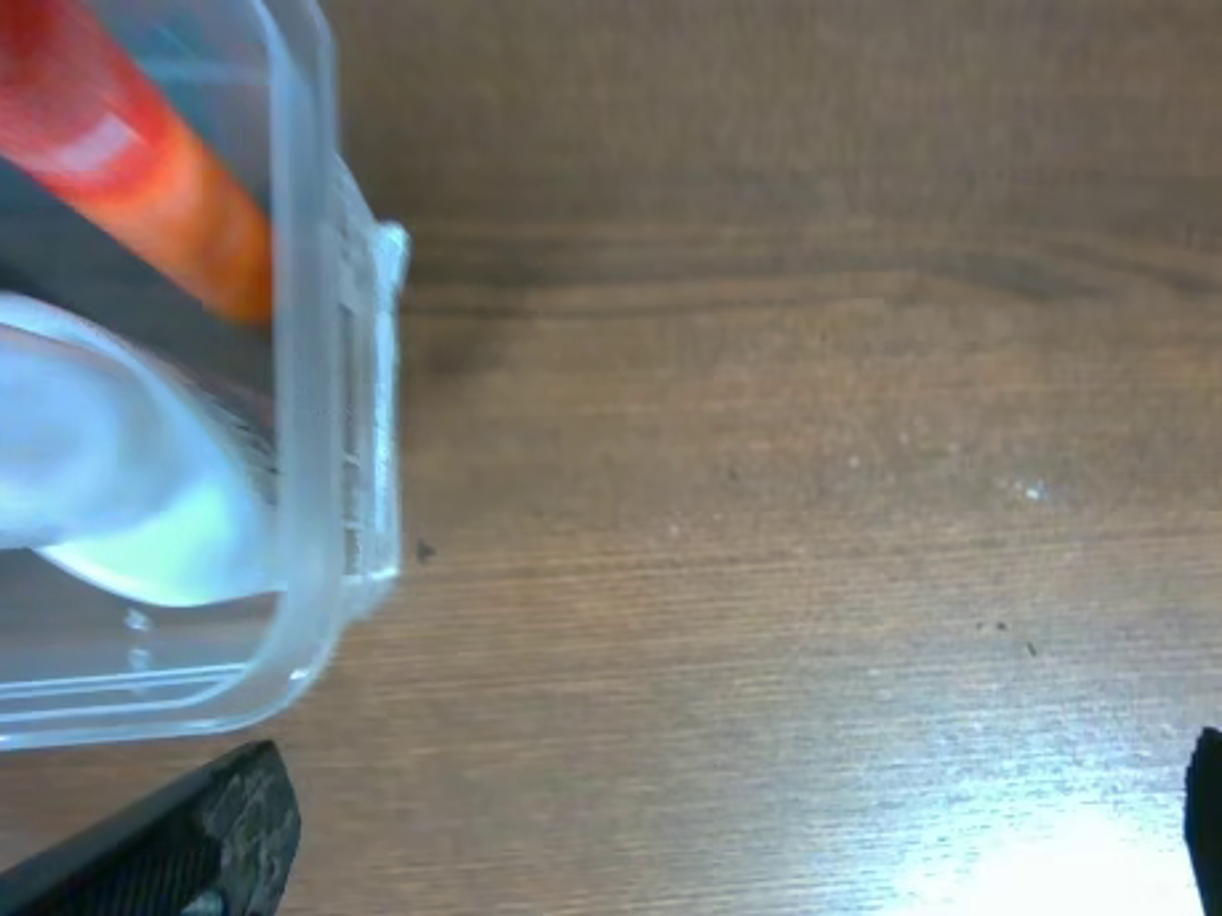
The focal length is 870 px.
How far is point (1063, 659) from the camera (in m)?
0.257
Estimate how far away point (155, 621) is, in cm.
22.8
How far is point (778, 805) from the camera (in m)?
0.244
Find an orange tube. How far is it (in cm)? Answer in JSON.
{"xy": [17, 65], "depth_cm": 12.5}
